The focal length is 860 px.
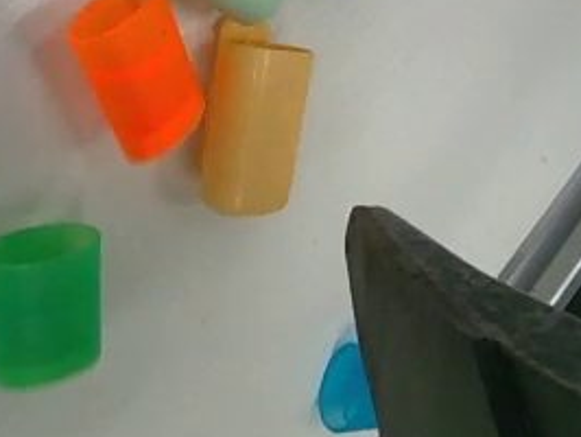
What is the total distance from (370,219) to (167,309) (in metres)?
0.09

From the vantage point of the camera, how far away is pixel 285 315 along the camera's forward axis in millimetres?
242

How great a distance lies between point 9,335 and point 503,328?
0.379 feet

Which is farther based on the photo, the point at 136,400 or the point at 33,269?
the point at 136,400

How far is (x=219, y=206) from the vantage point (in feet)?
0.65

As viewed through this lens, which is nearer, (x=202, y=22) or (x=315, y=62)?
(x=202, y=22)

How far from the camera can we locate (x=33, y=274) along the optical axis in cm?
17.0

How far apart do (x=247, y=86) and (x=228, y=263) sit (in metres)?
0.05

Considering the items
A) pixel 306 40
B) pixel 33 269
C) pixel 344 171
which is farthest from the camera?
pixel 344 171

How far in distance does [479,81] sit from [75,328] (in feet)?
0.48

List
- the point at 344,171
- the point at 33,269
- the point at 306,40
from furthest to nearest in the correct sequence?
the point at 344,171
the point at 306,40
the point at 33,269

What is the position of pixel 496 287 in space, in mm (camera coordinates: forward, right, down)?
(107, 24, 8)

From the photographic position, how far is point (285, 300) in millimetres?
239

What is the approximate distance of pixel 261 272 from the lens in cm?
22.9

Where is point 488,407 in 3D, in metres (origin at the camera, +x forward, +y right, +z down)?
(0.088, 0.019, 0.018)

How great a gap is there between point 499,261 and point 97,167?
0.16 m

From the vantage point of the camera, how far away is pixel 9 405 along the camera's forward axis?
193mm

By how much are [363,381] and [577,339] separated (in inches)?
6.89

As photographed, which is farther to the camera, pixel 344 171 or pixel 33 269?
pixel 344 171

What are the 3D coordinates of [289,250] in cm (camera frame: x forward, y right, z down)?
(23.4, -0.1, 0.8)

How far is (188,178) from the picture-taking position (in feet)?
0.67

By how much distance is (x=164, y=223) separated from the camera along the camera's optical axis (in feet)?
0.67

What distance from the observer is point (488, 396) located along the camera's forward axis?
0.09m
